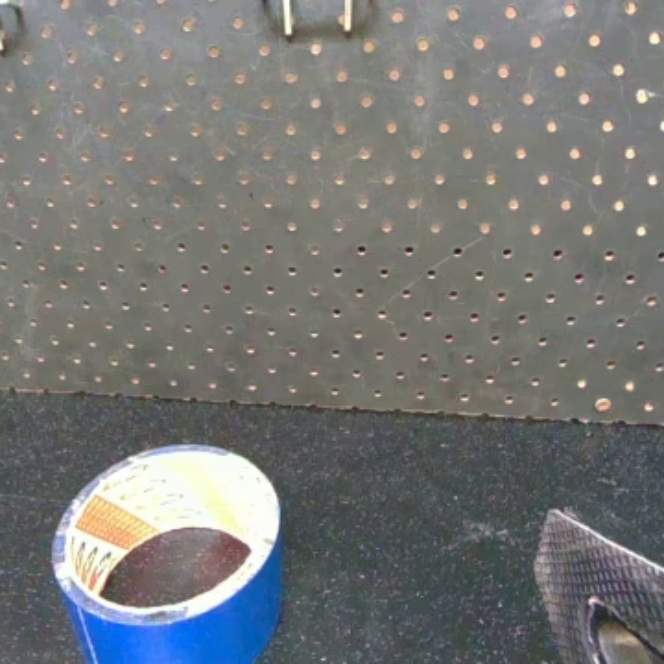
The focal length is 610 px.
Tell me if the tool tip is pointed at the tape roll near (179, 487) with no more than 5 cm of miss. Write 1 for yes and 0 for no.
0
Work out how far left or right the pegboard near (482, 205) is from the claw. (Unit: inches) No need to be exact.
Right: 4 in.
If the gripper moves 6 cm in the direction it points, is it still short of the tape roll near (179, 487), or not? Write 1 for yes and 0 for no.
1
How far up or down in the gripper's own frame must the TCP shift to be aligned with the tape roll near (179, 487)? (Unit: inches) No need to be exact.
Down: 5 in.
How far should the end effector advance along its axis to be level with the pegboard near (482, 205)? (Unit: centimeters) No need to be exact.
24 cm.
